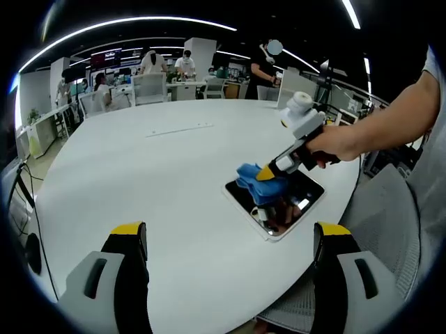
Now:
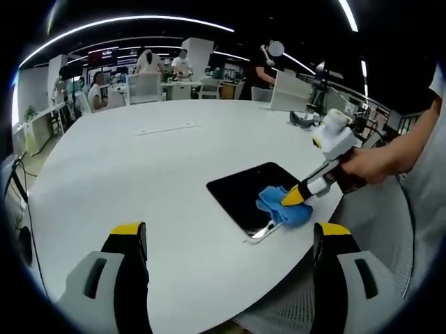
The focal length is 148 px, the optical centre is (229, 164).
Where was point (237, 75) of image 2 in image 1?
[240, 74]
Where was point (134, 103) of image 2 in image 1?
[139, 104]
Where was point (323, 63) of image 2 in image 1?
[327, 61]
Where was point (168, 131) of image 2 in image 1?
[178, 131]
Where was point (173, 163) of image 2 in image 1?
[186, 163]
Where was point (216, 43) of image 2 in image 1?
[219, 42]
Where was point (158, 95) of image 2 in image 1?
[164, 96]
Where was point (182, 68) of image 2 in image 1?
[185, 68]
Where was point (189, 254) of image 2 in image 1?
[211, 254]
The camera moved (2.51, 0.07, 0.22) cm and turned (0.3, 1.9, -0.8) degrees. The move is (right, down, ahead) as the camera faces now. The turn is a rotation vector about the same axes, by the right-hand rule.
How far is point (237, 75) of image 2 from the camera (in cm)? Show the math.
Same point in image 1: (240, 74)
Lens distortion: too large to triangulate
Estimated depth ≈ 527.9 cm
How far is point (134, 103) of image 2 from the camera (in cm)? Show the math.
Same point in image 1: (139, 104)
Lens distortion: too large to triangulate
Estimated depth ≈ 142.7 cm
